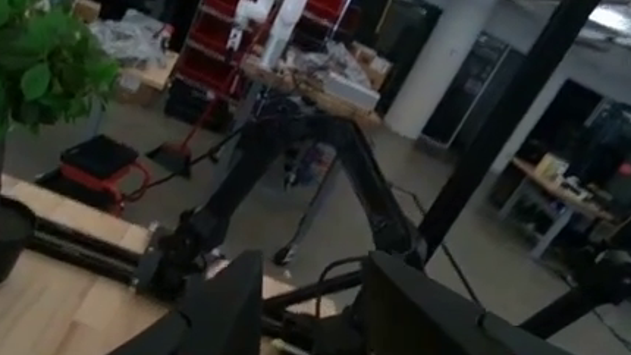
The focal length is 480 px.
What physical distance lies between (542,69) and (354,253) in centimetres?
283.1

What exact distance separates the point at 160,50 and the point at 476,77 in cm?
460.2

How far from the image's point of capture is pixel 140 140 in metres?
3.308

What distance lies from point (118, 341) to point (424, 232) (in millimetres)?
506

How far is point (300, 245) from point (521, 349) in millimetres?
3079

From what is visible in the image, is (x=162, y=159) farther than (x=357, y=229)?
No

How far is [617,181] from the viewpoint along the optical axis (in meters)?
5.362

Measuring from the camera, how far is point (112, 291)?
75.8cm

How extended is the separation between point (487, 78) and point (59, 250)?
589.9 cm

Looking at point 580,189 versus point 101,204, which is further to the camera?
point 580,189

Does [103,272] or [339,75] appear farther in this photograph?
[339,75]

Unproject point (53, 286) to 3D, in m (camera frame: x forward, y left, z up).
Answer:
(0.703, 0.409, -0.171)

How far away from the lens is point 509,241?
17.511ft

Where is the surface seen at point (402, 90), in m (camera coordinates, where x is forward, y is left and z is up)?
(5.975, -1.056, 1.066)

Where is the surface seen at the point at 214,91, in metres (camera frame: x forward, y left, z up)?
(3.863, 0.827, 0.701)

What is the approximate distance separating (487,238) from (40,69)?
517.0 centimetres

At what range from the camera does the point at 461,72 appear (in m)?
5.910

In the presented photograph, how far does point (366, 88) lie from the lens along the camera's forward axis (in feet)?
8.278

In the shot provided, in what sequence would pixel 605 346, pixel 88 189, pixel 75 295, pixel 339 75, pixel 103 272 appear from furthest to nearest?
1. pixel 605 346
2. pixel 339 75
3. pixel 88 189
4. pixel 103 272
5. pixel 75 295

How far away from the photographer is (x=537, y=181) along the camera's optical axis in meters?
5.302

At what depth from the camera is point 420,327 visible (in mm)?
76

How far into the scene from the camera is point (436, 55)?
5.817m

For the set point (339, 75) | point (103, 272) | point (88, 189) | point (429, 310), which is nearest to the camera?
point (429, 310)
